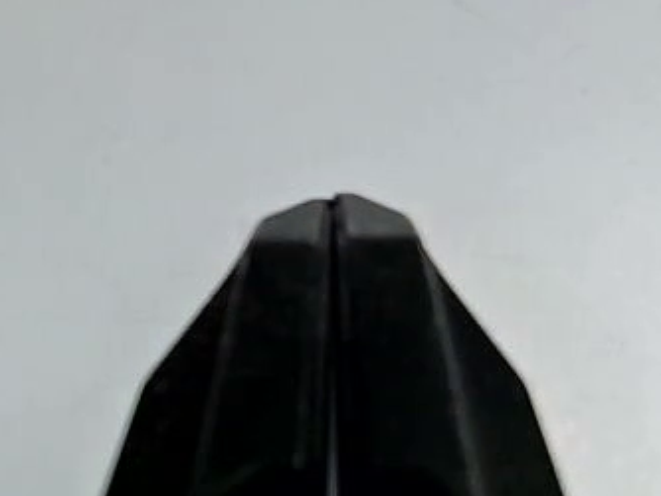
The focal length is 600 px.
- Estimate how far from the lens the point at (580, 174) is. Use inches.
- 4 in.
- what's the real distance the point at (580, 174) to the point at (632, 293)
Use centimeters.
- 2 cm.
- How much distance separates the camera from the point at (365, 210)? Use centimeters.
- 9 cm.
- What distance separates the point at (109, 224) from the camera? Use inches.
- 5 in.
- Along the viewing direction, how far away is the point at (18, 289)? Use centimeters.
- 11 cm.
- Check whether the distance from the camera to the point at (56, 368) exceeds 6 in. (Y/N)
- N.
